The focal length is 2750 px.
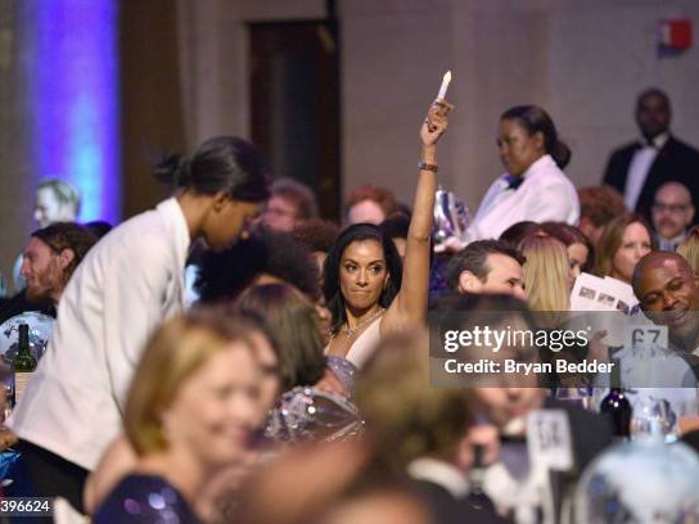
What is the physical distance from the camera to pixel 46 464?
348 inches

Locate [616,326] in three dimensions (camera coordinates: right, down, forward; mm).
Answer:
(987, 240, 10160)

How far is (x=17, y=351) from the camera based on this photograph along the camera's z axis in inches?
435

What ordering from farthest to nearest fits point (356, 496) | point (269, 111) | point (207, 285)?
point (269, 111), point (207, 285), point (356, 496)

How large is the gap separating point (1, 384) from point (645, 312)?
133 inches

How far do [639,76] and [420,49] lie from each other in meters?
1.75

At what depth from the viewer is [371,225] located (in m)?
12.1

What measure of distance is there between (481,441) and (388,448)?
58 centimetres

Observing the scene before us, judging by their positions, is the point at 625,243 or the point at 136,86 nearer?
the point at 625,243

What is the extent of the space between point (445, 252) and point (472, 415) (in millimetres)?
7751

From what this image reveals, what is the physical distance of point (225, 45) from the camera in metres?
23.2

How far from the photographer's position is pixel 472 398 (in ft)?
19.8

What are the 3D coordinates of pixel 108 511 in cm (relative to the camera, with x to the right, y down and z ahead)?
(-55, 57, 630)

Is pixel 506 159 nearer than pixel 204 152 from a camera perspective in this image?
No

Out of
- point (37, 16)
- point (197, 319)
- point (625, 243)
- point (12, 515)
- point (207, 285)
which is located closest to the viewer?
point (197, 319)

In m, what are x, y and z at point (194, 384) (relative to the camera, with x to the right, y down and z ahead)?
(-0.35, 0.28, 6.25)

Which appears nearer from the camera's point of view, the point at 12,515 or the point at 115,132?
the point at 12,515

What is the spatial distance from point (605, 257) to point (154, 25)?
7.93 meters

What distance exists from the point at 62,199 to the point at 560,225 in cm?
539

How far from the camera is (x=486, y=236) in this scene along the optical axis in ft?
48.3

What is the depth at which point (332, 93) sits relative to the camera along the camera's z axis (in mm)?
23200

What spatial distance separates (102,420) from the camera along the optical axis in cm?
871

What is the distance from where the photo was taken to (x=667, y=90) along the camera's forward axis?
2115 cm
